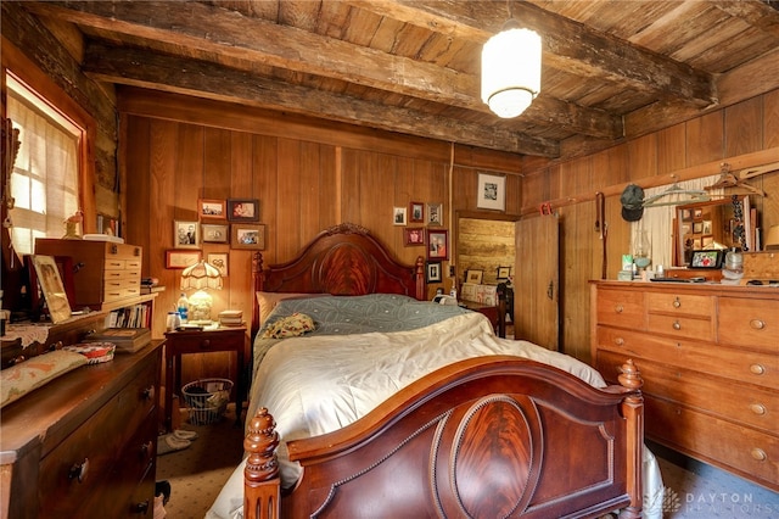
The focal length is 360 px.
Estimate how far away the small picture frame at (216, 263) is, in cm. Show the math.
Endpoints: (223, 252), (223, 277)
True size ≈ 21.7 cm
Size in pixels = 277 − 252 = 25 px
Depth = focal length × true size / size in pixels = 360 × 21.7 / 25 = 312.5 cm
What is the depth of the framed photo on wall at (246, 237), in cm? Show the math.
Endpoints: (231, 237), (265, 237)
True size ≈ 31.0 cm
Size in pixels = 265 − 231 = 34 px
Depth = focal length × true size / size in pixels = 360 × 31.0 / 34 = 328.2 cm
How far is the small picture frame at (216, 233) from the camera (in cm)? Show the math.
Endpoints: (200, 233), (229, 233)
True size ≈ 24.7 cm
Size in pixels = 229 − 200 = 29 px
Depth = focal length × true size / size in pixels = 360 × 24.7 / 29 = 306.6 cm
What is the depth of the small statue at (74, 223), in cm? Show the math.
Endpoints: (77, 210), (75, 238)
True size ≈ 13.8 cm
Size in pixels = √((77 − 75)² + (238 − 210)²) = 28 px
Depth = focal length × true size / size in pixels = 360 × 13.8 / 28 = 177.4 cm
